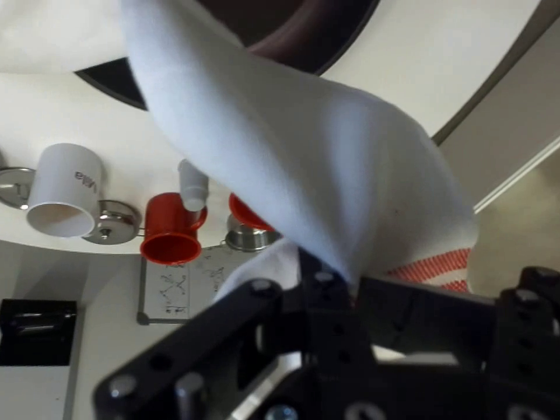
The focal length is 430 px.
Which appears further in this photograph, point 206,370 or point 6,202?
point 6,202

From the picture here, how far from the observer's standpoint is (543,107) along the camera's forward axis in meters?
1.344

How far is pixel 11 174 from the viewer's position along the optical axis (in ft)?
1.868

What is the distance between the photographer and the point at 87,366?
136.5 centimetres

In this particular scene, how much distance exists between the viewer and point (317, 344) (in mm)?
94

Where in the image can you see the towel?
(303,140)

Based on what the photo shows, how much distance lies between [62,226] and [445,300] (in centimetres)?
54.3

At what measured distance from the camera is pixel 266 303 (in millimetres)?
114

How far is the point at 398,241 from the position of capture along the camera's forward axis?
6.13 inches

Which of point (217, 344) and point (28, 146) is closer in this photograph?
point (217, 344)

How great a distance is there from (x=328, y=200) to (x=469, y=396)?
78 millimetres

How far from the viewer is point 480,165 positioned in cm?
153.5

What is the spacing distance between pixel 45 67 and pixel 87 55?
0.040 m

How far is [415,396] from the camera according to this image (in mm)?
88

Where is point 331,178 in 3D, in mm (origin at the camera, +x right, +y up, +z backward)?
(18, 11, -150)

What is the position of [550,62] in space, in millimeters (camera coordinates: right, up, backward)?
(807, 443, -1351)

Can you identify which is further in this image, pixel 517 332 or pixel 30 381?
pixel 30 381

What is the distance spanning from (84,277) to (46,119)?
1128 millimetres
